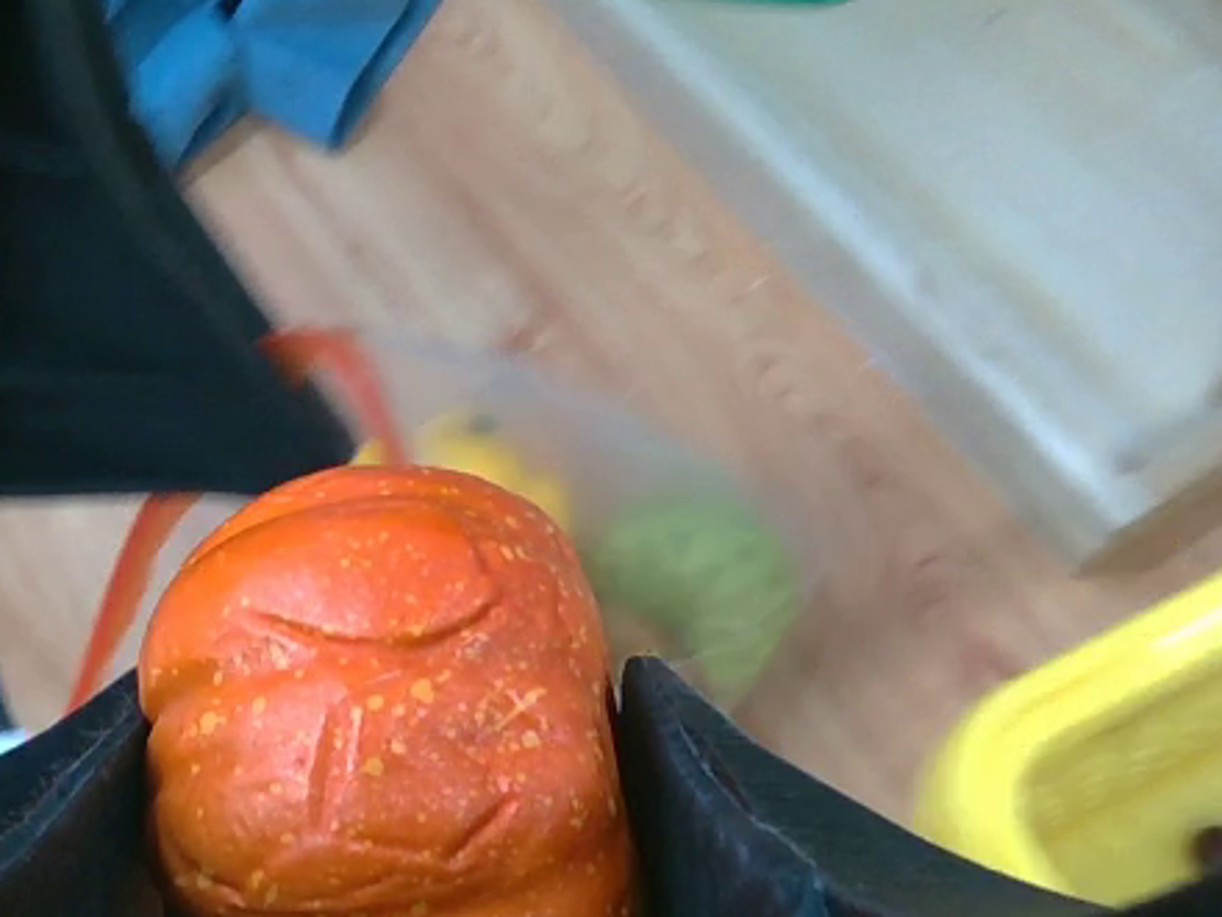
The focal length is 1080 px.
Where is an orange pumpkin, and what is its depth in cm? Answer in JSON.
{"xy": [392, 832], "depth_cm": 9.9}
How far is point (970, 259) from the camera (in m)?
0.484
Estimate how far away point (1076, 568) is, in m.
0.422
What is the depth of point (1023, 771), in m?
0.186
